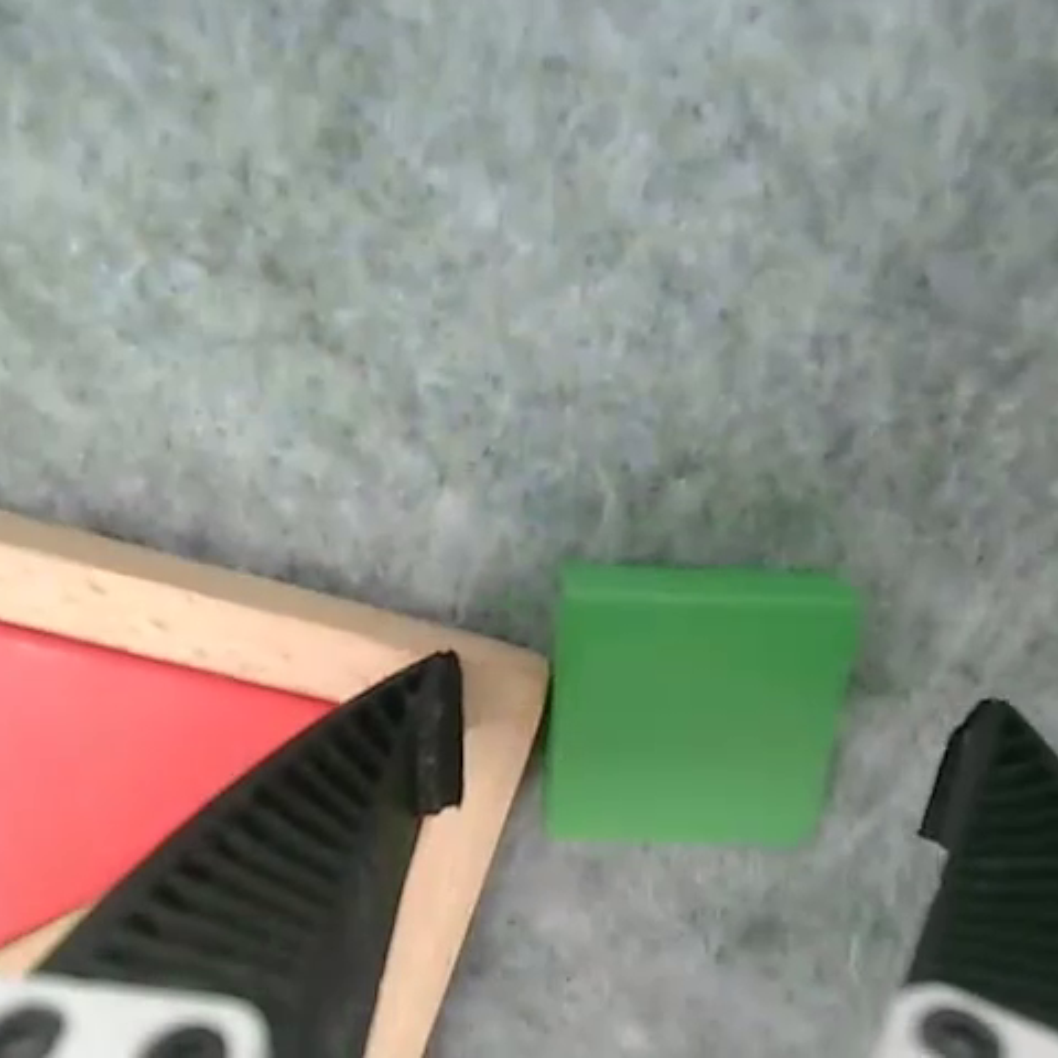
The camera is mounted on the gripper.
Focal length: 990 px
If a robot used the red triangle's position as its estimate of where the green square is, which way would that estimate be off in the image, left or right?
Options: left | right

left

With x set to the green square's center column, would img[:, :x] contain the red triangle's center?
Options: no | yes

yes

